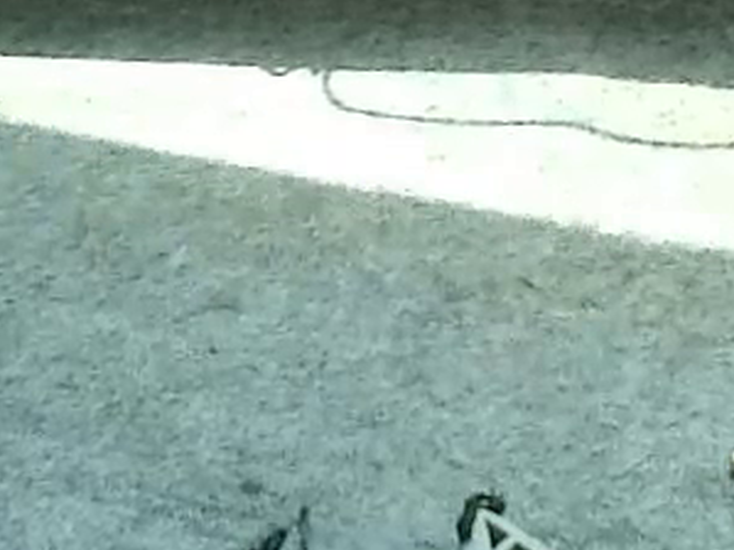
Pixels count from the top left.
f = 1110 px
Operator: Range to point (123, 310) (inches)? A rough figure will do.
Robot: 12
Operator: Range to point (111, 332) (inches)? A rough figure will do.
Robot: 12
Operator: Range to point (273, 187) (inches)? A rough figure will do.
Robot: 14
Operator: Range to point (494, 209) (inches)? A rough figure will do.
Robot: 13
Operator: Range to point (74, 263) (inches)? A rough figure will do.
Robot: 13
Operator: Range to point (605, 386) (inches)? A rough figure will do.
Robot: 11
